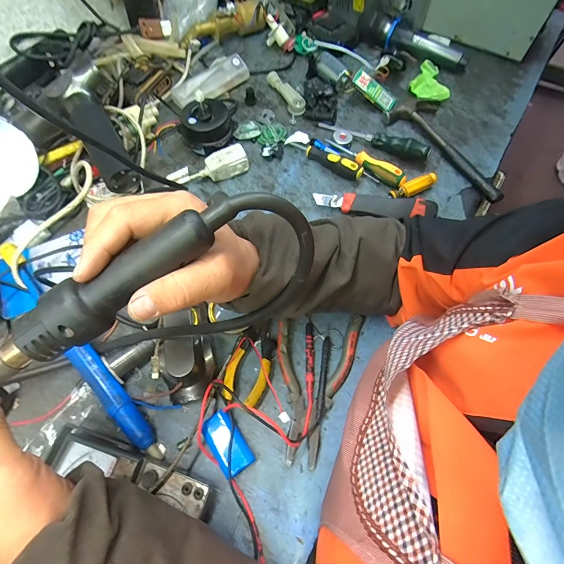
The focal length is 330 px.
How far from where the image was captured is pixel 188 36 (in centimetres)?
68.0

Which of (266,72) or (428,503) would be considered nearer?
(428,503)

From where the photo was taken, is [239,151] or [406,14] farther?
[406,14]

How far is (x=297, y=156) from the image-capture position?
58.0cm

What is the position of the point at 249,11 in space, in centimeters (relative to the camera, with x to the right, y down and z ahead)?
(-6.7, -56.9, 69.4)

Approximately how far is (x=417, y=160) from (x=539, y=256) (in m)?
0.378

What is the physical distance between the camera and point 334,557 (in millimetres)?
276

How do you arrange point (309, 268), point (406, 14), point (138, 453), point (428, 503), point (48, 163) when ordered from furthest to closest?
point (406, 14), point (48, 163), point (138, 453), point (309, 268), point (428, 503)

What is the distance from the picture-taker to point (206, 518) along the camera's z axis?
14.05 inches

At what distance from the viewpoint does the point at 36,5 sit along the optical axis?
584 mm

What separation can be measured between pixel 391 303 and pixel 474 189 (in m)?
0.303

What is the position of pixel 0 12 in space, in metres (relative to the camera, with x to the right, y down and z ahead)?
(-0.468, -0.448, 0.550)

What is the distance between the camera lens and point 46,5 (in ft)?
1.964

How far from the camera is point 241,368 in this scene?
1.400 ft

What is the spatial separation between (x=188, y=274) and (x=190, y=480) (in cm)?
24.3

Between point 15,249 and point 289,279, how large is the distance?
37.7 cm

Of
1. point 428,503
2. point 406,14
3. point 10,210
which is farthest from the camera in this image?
point 406,14

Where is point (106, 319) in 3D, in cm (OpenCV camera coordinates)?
(-11.6, 2.4, 21.8)

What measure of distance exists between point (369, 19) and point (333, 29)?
0.254 feet

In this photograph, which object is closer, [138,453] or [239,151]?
[138,453]

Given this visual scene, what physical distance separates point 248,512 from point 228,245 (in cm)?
29.8

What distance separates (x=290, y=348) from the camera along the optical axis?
437 mm

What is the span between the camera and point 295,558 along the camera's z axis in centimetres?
34.1
